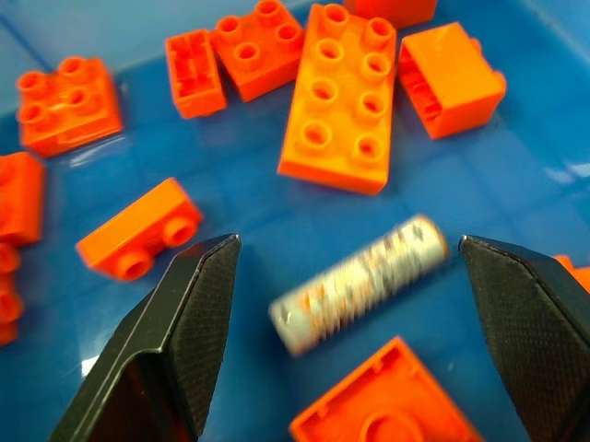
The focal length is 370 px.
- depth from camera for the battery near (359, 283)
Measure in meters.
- 0.094 m, roughly.
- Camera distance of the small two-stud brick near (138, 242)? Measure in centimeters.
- Roughly 10.3 cm.
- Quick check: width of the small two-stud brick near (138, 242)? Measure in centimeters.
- Around 1.7 cm, I'd say.
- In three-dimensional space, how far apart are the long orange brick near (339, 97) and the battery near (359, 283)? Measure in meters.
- About 0.058 m, straight-line.
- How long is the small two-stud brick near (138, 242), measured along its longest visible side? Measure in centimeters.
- 3.2 cm.
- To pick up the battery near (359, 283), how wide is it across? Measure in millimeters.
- Close to 14 mm.
